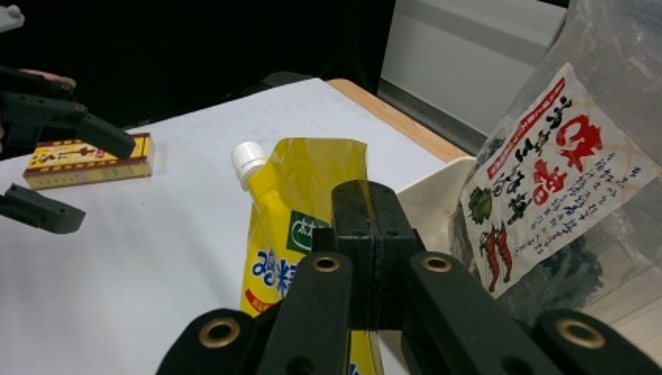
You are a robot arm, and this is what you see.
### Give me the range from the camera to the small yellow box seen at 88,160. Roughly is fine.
38 cm

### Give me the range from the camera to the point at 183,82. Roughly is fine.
134 cm

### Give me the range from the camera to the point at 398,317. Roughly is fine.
8 cm

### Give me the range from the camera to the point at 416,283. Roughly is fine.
7 cm

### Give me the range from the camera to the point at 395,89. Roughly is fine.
177 cm

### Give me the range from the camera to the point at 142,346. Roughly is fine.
26 cm

